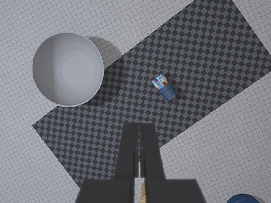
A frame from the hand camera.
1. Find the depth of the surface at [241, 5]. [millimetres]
396 millimetres
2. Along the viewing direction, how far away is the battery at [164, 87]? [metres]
0.387 metres
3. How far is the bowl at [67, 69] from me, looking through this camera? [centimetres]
42.6 centimetres
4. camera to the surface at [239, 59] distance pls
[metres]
0.404 metres
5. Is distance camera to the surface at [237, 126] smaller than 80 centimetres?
yes
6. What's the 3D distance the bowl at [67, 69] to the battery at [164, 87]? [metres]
0.248 metres
